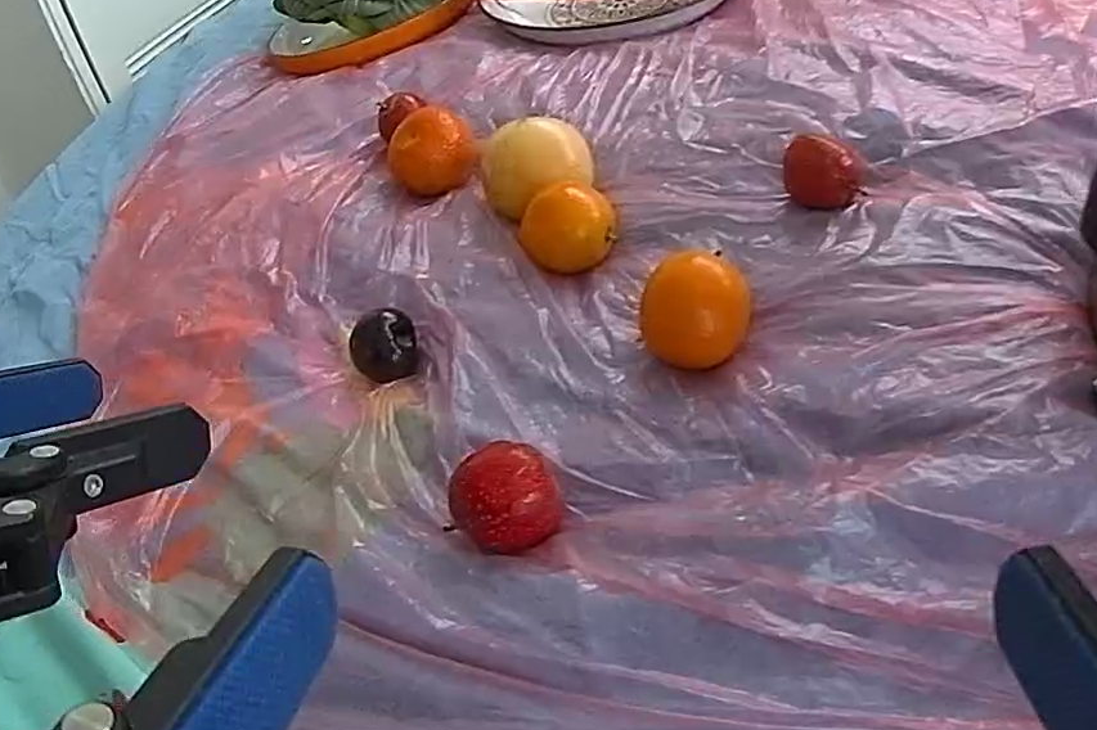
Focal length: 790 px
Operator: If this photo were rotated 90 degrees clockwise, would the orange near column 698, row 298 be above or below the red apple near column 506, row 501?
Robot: below
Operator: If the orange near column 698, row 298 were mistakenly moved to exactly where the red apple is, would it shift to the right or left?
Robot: left
